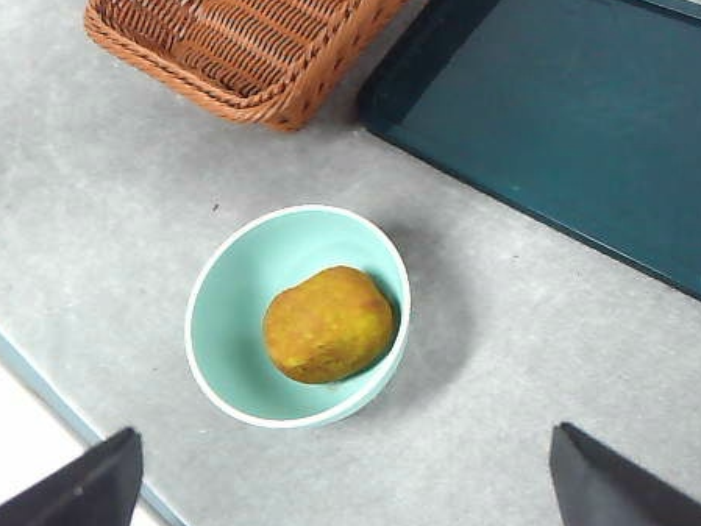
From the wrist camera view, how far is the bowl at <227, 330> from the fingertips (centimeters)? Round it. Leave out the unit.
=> 27
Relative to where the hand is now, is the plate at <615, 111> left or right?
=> right
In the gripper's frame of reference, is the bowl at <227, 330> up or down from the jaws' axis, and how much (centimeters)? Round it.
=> 9 down
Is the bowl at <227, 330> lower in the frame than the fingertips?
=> no
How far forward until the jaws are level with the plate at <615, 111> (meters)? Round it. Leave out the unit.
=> 0.31
